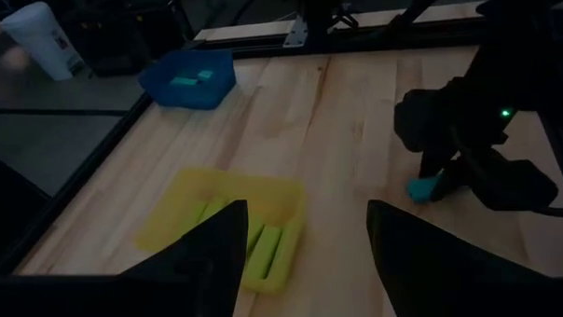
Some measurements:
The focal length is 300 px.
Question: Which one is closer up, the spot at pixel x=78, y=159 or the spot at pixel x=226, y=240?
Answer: the spot at pixel x=226, y=240

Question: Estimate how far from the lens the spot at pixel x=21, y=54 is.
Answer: about 3.69 m

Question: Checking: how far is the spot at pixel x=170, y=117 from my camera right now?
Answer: about 0.64 m

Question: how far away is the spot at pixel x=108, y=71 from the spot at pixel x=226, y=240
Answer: about 3.27 m

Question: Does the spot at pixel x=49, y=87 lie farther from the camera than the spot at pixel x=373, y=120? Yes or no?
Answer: yes

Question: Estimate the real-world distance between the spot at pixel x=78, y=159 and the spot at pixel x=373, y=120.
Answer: about 2.19 m

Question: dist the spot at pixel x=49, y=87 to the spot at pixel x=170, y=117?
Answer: about 3.21 m

